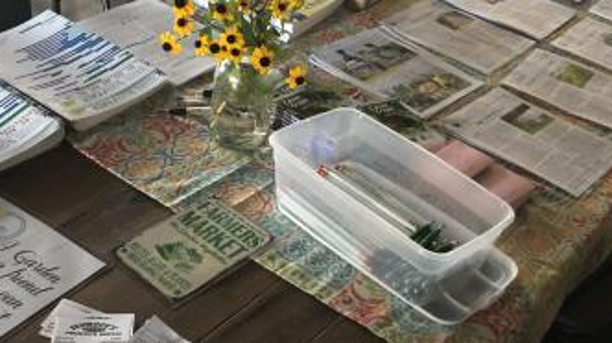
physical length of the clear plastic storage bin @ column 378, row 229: 0.36 m
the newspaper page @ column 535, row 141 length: 0.27 m
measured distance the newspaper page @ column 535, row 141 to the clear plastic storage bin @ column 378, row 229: 0.45 m
